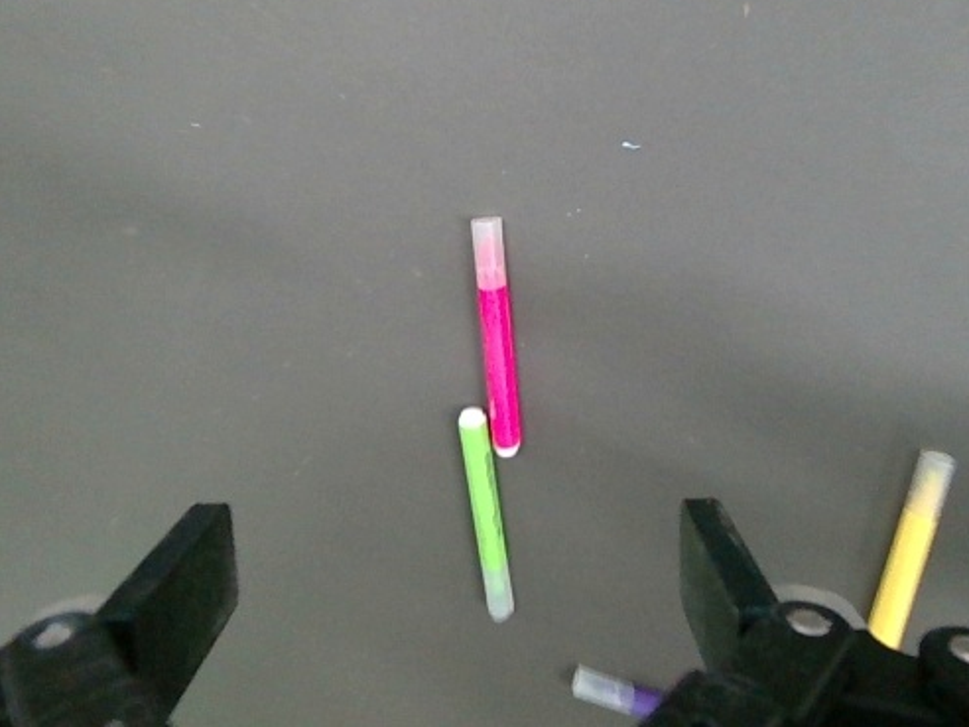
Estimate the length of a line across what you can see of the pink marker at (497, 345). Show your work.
Actual span ~ 13.3 cm
Opposite edges: (485, 217), (508, 456)
Span in the image = sqrt((508 - 485)**2 + (456 - 217)**2) = 240 px
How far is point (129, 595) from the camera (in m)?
0.117
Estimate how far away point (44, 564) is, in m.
0.474
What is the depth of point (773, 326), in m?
0.396
